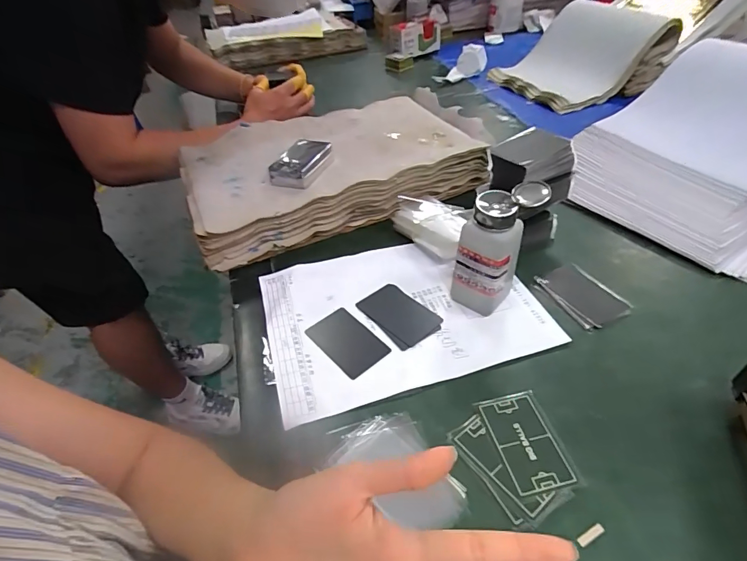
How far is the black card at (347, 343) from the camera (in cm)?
44.7
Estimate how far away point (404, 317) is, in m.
0.47
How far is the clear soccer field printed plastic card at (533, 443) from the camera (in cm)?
35.6
